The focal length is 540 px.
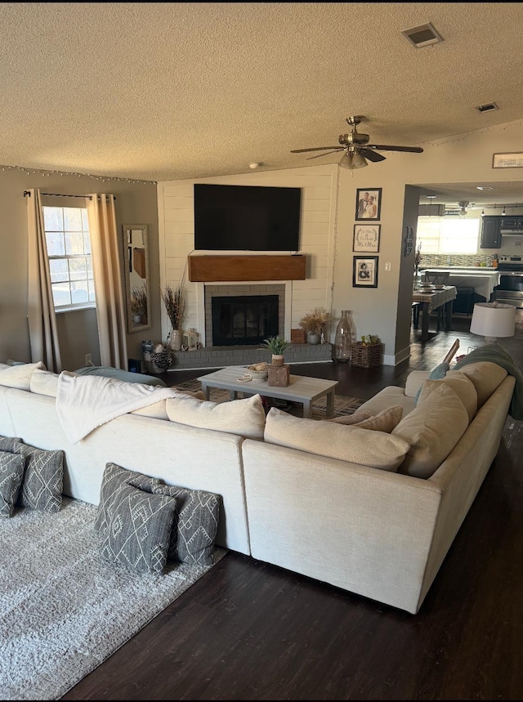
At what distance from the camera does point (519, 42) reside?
3307 mm

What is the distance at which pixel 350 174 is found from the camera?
669 centimetres

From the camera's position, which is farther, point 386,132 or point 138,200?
point 138,200

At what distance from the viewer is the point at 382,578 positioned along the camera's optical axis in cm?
230

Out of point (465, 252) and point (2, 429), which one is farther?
point (465, 252)

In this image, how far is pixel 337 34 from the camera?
2.88 metres

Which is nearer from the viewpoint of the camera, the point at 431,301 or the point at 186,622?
the point at 186,622

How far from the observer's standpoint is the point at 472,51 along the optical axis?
3412 millimetres

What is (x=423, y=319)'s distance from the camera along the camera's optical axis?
8352mm

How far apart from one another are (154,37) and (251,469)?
2128mm

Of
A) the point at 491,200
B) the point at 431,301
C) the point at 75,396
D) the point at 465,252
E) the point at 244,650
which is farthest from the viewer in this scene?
the point at 465,252

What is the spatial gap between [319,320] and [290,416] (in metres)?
4.50

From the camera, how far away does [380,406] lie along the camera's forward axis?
395cm

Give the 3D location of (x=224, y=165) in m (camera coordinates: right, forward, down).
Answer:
(-0.42, 6.09, -2.11)

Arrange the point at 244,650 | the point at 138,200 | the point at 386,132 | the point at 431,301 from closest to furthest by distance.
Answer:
the point at 244,650 → the point at 386,132 → the point at 138,200 → the point at 431,301

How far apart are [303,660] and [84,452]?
5.44 feet

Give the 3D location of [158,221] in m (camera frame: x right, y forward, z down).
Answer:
(-1.31, 6.78, -1.63)

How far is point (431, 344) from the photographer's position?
823cm

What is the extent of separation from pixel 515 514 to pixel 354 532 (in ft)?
4.73

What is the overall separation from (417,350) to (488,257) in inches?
228

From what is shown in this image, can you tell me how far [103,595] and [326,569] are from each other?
1.01 meters

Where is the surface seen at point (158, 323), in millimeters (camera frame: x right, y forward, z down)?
(-1340, 7008, -363)

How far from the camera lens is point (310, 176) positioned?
22.4ft
